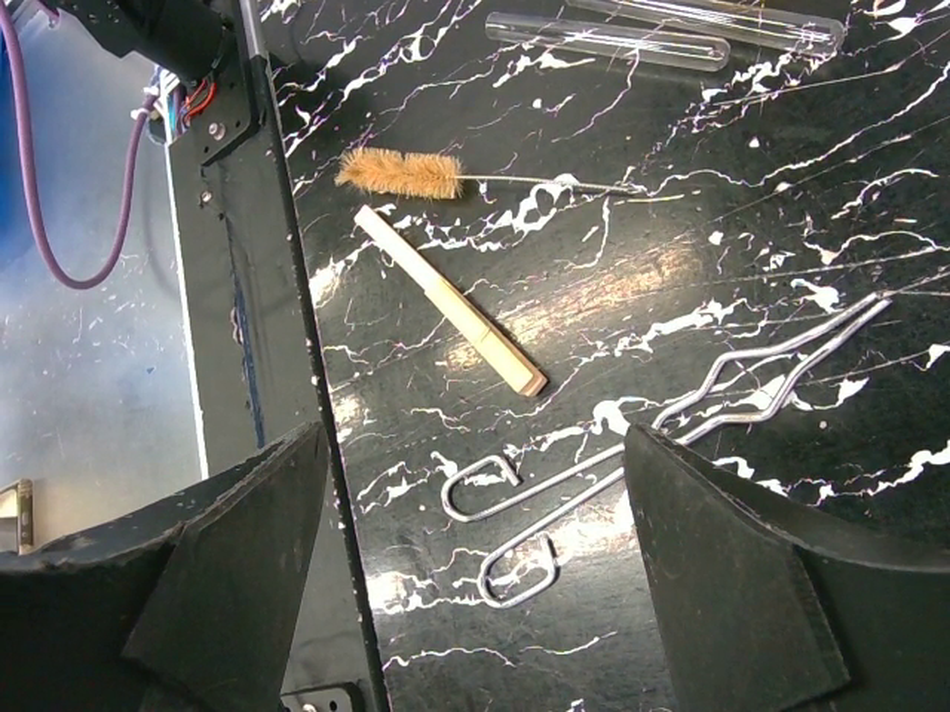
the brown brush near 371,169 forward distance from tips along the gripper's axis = 9.9 in
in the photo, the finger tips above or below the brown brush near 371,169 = Below
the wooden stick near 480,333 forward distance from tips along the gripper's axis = 5.4 in
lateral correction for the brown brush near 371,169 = Left
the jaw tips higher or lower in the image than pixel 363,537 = Higher
